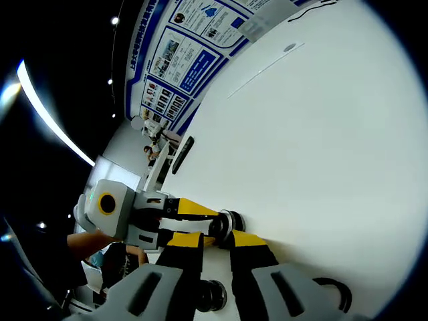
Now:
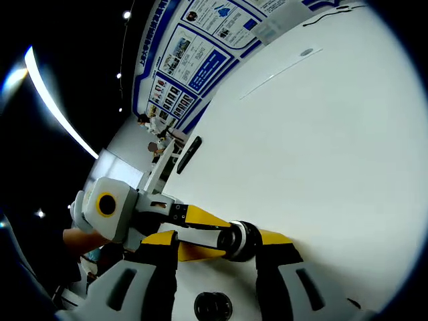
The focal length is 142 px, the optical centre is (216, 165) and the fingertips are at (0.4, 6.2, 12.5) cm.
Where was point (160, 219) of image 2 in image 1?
[157, 213]
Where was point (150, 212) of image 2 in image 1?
[147, 209]
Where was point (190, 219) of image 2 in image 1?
[182, 210]
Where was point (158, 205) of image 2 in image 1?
[153, 201]
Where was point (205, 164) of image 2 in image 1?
[198, 162]
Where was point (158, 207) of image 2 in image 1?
[154, 203]
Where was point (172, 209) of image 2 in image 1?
[165, 204]
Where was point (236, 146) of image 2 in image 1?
[225, 143]
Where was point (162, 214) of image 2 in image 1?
[157, 209]
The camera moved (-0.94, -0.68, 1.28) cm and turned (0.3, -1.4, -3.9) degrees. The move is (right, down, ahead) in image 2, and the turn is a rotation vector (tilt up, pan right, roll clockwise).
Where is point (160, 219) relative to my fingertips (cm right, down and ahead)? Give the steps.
Match in image 1: (157, 213)
Lens distortion: large, but it mostly cancels out here
With the camera's turn undone = (157, 213) rotated by (-0.3, 1.4, 3.9) degrees = (158, 209)
Parallax in y = 209 - 219 = -10 px
Pixels from centre = 209 - 165 = 44 px
Depth = (focal length * move down - pixels from centre * move ahead) / parallax = (142 * (-0.68) - 44 * 1.28) / (-10) = (-96.56 - 56.32) / (-10) = -152.88 / (-10) = 15.3 cm
Right of the camera ~ -6.7 cm
Down from the camera ~ 6.4 cm
Offset = (right, down, depth) - fingertips = (-6.7, 6.4, 15.3) - (0.4, 6.2, 12.5) = (-7.1, 0.2, 2.8) cm
Between the fingers? no
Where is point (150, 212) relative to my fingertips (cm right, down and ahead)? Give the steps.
Match in image 1: (147, 209)
Lens distortion: too large to triangulate
Estimated depth ~ 15.0 cm
Right of the camera ~ -7.9 cm
Down from the camera ~ 5.7 cm
Offset = (right, down, depth) - fingertips = (-7.9, 5.7, 15.0) - (0.4, 6.2, 12.5) = (-8.3, -0.5, 2.5) cm
Between the fingers? no
